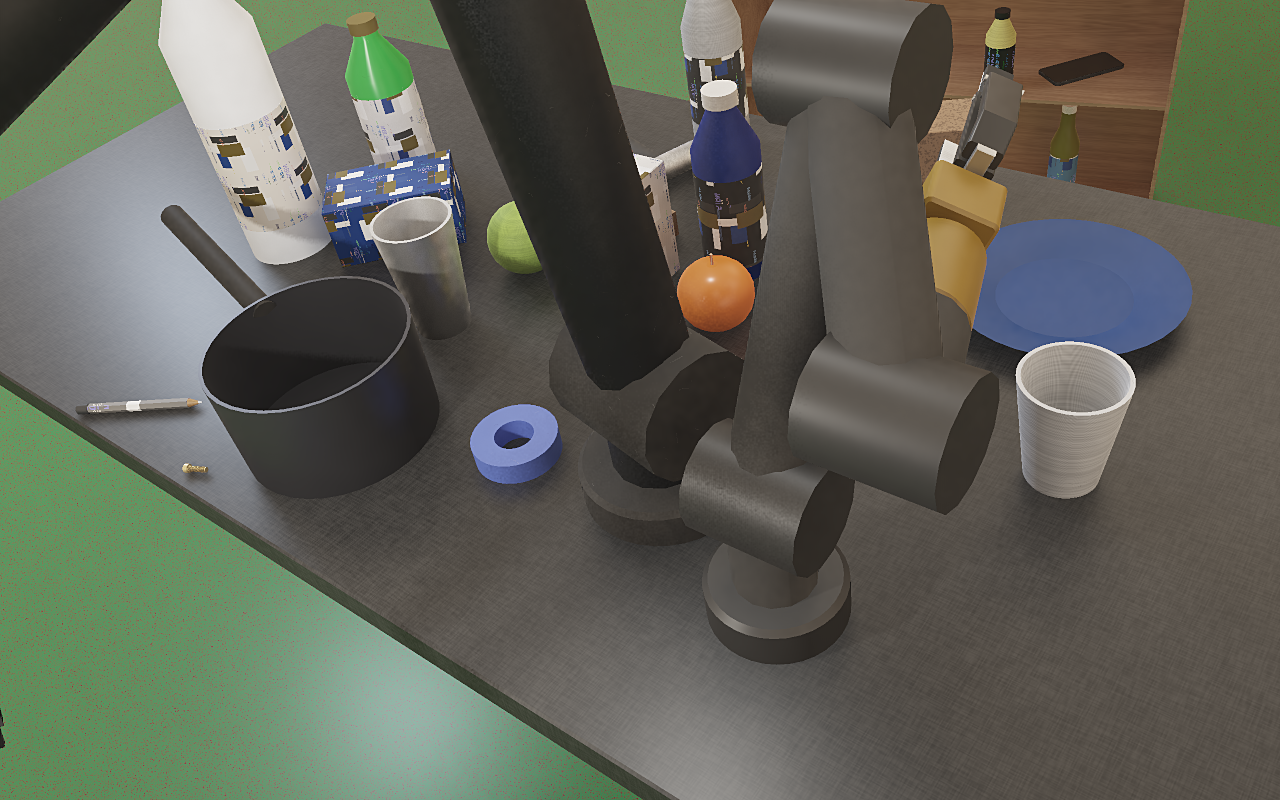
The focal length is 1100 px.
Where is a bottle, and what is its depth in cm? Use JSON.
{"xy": [385, 94], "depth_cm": 114.6}
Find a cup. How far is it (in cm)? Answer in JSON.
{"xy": [1065, 437], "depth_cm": 71.4}
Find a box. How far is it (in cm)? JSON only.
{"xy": [381, 190], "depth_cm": 109.3}
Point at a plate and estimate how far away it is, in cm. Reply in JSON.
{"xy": [1079, 287], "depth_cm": 92.0}
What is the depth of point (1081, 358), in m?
0.749
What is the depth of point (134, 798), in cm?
169.1
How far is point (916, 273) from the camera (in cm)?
53.3
